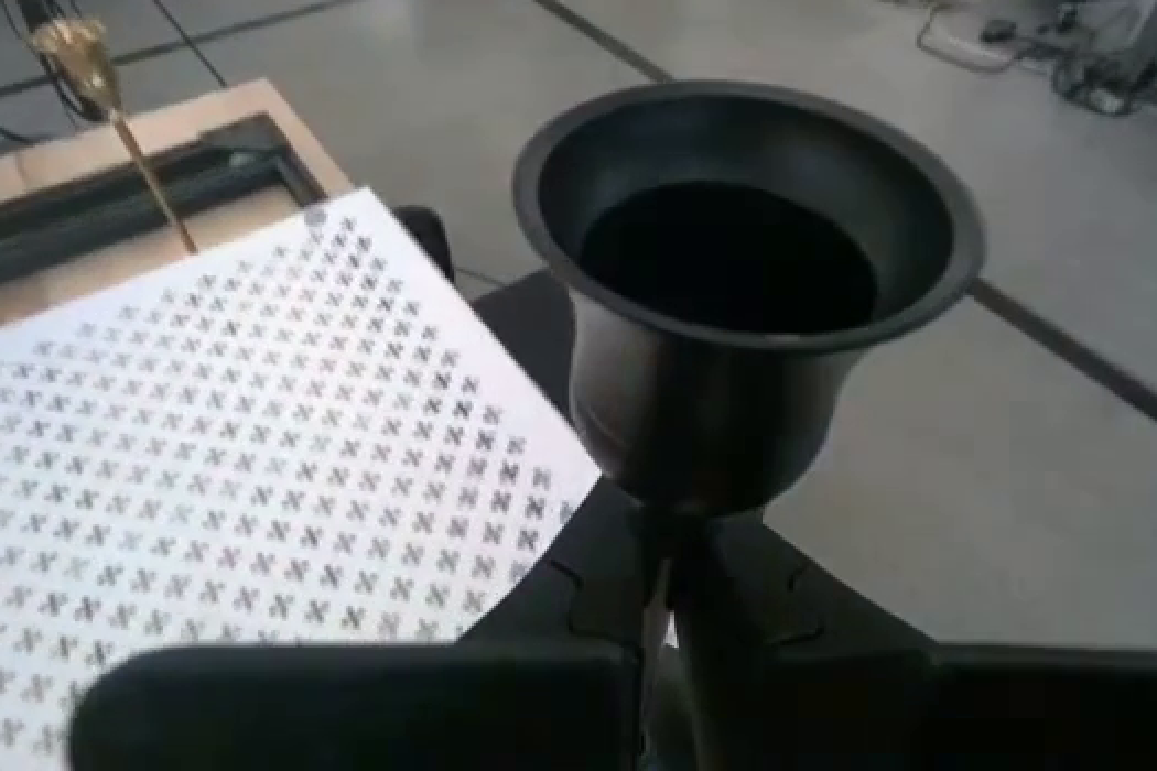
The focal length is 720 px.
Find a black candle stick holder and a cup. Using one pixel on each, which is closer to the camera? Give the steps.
Black candle stick holder: pixel (739, 265), depth ≈ 9.3 cm
Cup: pixel (701, 408), depth ≈ 7.0 cm
Comparison: 7.0 < 9.3
Closer: cup
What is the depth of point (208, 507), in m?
0.220
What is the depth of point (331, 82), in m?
2.167
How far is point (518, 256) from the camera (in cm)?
168.4
